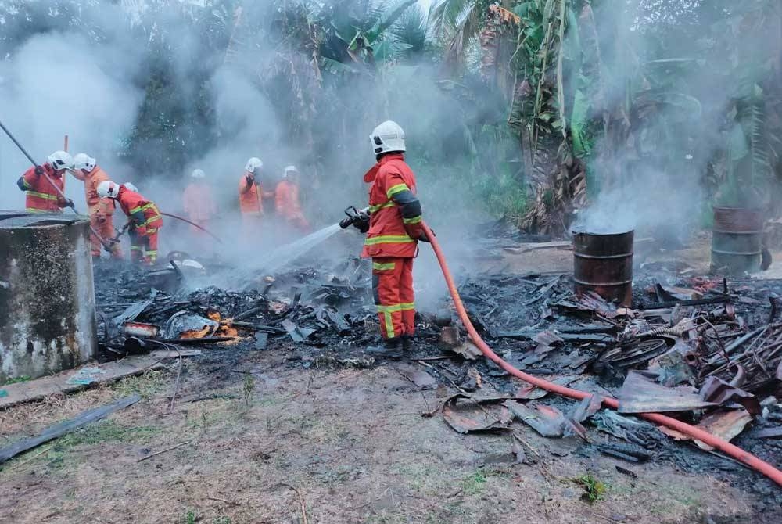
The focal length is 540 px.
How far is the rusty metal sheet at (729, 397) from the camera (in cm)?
346.7
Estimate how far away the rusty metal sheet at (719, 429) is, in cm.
333.8
